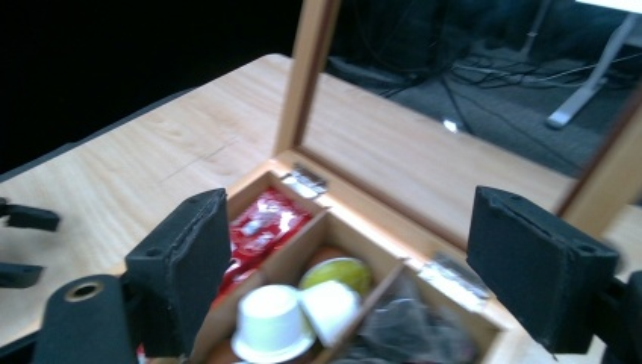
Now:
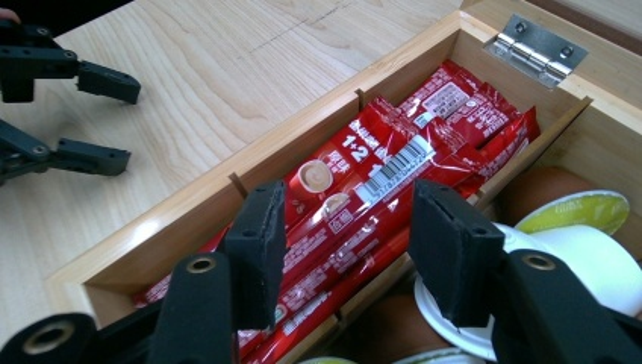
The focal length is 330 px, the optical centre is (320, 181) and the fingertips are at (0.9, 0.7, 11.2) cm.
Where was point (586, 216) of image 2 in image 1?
[337, 274]
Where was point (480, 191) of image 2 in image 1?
[262, 266]
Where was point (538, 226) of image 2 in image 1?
[309, 284]
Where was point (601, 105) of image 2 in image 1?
[336, 210]
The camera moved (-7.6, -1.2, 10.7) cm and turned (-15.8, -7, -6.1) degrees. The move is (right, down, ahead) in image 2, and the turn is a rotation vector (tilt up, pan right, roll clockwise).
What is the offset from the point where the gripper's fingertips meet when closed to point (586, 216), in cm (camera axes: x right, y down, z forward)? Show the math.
Match in image 1: (337, 274)
Lens distortion: small
With the camera's turn undone = (337, 274) rotated by (15.8, 7, 6.1) degrees = (372, 185)
Shift in x = 372 - 586 = -214 px
Pixels from centre = 372 - 320 = 52 px
Depth = (focal length * move right - pixels from centre * move ahead) / shift = (330 * (-7.6) - 52 * 10.7) / (-214) = (-2508 - 556.4) / (-214) = -3064.4 / (-214) = 14.3 cm
Right of the camera: about 11.7 cm
Down from the camera: about 1.5 cm
Offset = (right, down, depth) - fingertips = (11.7, 1.5, 14.3) - (0.9, 0.7, 11.2) = (10.8, 0.8, 3.1) cm
Between the fingers? no
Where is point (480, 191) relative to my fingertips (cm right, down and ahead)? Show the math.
Match in image 1: (262, 266)
Lens distortion: small
With the camera's turn undone = (262, 266) rotated by (15.8, 7, 6.1) degrees = (301, 169)
Shift in x = 301 - 480 = -179 px
Pixels from centre = 301 - 320 = -19 px
Depth = (focal length * move right - pixels from centre * move ahead) / shift = (330 * (-7.6) - (-19) * 10.7) / (-179) = (-2508 - (-203.3)) / (-179) = -2304.7 / (-179) = 12.9 cm
Right of the camera = (x - centre x) * depth / focal length = (480 - 320) * 12.9 / 330 = 6.3 cm
Down from the camera = (y - centre y) * depth / focal length = (191 - 181) * 12.9 / 330 = 0.4 cm
Offset = (right, down, depth) - fingertips = (6.3, 0.4, 12.9) - (0.9, 0.7, 11.2) = (5.4, -0.3, 1.7) cm
Between the fingers? no
